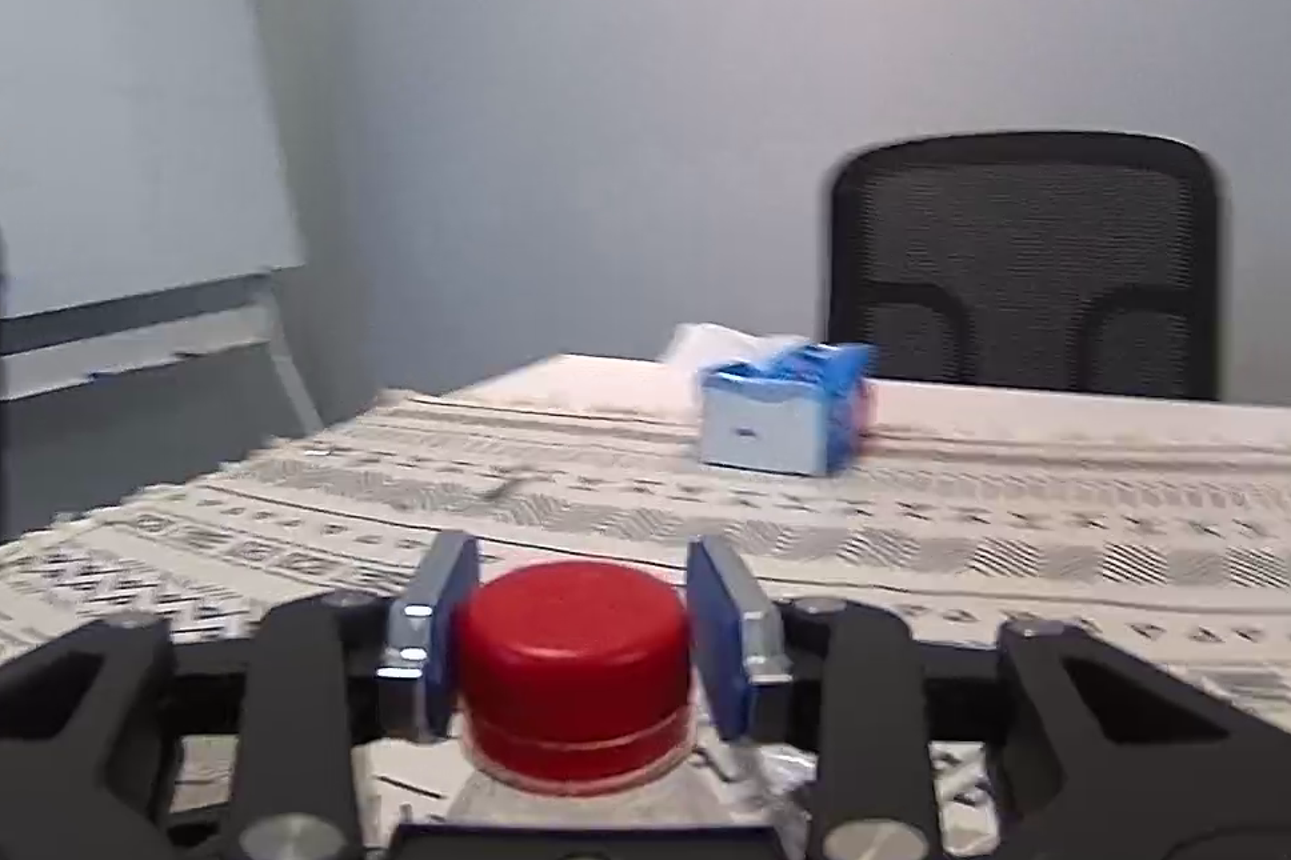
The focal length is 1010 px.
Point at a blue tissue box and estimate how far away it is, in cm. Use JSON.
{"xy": [787, 415], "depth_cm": 72.3}
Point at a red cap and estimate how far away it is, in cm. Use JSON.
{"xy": [572, 656], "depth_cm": 10.6}
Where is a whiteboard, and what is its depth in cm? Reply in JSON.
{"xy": [62, 72], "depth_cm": 184.5}
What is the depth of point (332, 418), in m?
2.474
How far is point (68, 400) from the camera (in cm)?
188.4
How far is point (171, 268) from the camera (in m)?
2.024
